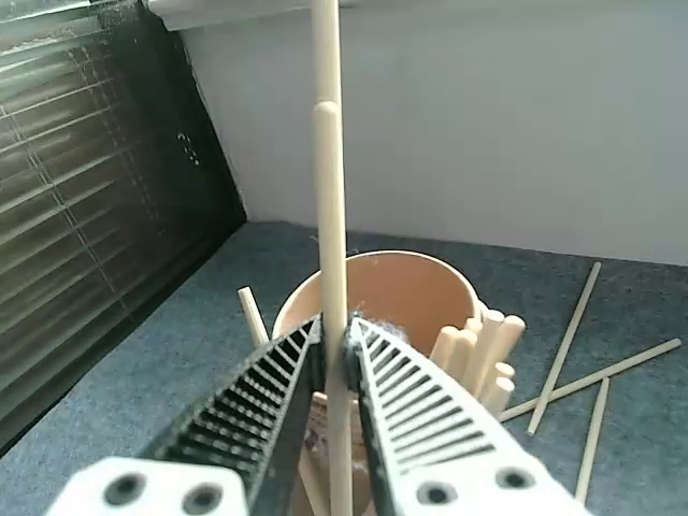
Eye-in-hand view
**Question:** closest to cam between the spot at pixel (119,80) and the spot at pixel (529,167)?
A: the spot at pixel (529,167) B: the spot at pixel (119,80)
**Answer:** A

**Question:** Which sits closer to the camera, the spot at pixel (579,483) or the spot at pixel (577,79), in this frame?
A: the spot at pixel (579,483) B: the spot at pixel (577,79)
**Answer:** A

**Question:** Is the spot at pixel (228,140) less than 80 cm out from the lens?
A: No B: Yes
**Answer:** B

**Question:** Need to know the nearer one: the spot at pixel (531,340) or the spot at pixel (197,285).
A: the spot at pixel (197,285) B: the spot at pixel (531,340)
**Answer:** B

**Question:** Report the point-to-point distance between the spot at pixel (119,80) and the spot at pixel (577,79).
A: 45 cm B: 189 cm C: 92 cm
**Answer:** A

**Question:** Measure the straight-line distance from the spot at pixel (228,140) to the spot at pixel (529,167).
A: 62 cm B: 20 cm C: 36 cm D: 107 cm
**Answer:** C

